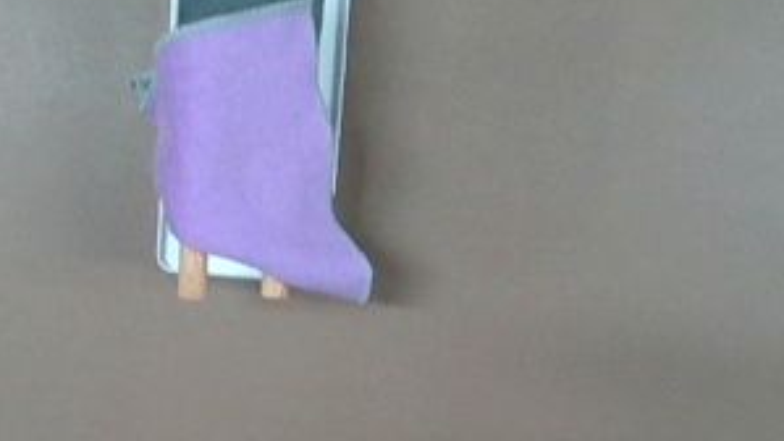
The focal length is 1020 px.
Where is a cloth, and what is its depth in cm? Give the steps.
Location: (245, 143)
Edges: (217, 19), (275, 277)
Size in pixels = √((275 - 217)² + (277 - 19)²) = 264 px
Real size ≈ 12.8 cm
Depth = focal length × real size / size in pixels = 1020 × 12.8 / 264 = 49.5 cm
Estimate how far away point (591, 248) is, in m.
0.612
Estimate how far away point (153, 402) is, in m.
0.643
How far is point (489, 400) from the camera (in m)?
0.627
